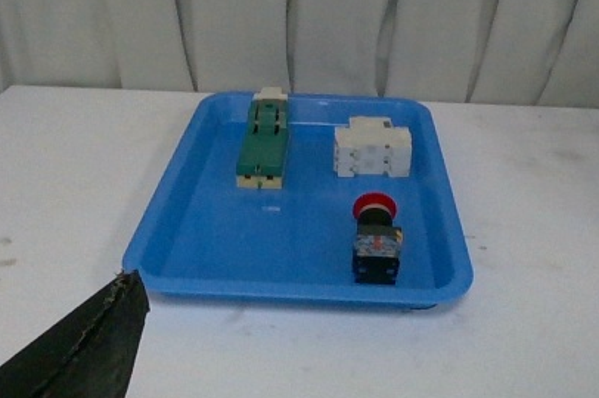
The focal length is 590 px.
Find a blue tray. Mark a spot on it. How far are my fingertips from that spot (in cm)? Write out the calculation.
Where the fingertips would meet: pixel (372, 280), depth ≈ 10.2 cm
Blue tray: pixel (211, 239), depth ≈ 51.4 cm
Ahead = object depth - fingertip depth = 51.4 - 10.2 = 41.2 cm
Right of the fingertips ≈ -10.4 cm
Down from the fingertips ≈ 5.1 cm
Straight-line distance = √(ahead² + right² + down²) = √(41.2² + (-10.4)² + 5.1²) = 42.8 cm
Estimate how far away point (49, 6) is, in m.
0.680
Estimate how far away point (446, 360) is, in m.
0.410
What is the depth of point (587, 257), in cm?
50.9
